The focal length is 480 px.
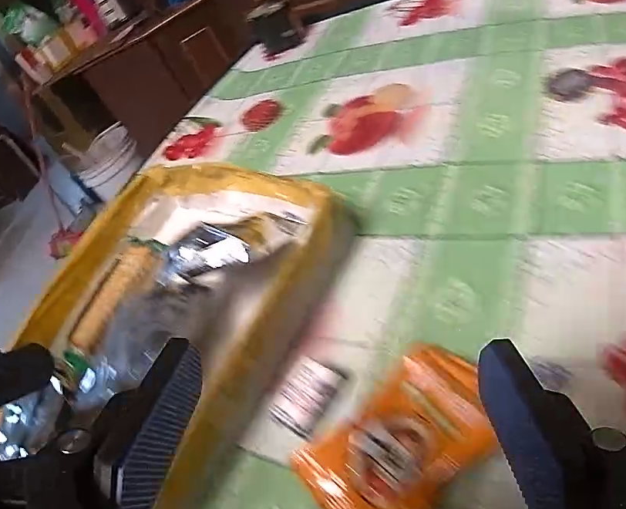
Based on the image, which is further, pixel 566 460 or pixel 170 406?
pixel 170 406

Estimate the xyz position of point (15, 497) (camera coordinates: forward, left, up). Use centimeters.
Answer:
(6.6, 5.5, -4.5)

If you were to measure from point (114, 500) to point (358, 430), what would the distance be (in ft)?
0.420

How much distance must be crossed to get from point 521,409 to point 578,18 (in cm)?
38.2

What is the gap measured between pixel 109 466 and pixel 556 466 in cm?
7.7

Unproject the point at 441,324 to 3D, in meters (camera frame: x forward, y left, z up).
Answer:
(0.217, -0.060, -0.033)

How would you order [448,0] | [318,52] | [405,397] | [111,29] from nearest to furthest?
[405,397]
[448,0]
[318,52]
[111,29]

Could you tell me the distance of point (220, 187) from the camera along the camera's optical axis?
0.327m

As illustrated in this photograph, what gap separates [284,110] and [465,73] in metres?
0.171

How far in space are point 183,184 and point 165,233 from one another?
0.046m

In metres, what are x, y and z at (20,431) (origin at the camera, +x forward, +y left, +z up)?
(0.235, 0.178, -0.110)

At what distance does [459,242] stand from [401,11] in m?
0.348

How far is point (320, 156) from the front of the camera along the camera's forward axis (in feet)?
1.156

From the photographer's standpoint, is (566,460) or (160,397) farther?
(160,397)

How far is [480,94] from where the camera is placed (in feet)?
1.037

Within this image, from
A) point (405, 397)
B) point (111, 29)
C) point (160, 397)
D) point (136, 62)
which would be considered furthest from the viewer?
point (111, 29)

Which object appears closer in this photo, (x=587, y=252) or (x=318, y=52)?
(x=587, y=252)

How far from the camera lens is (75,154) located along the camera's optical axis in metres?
1.979

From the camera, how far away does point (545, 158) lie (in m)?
0.250

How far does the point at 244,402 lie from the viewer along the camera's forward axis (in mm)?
217

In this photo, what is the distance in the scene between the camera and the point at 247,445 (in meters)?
0.220

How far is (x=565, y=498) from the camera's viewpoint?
6.3 centimetres

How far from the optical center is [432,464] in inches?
6.14
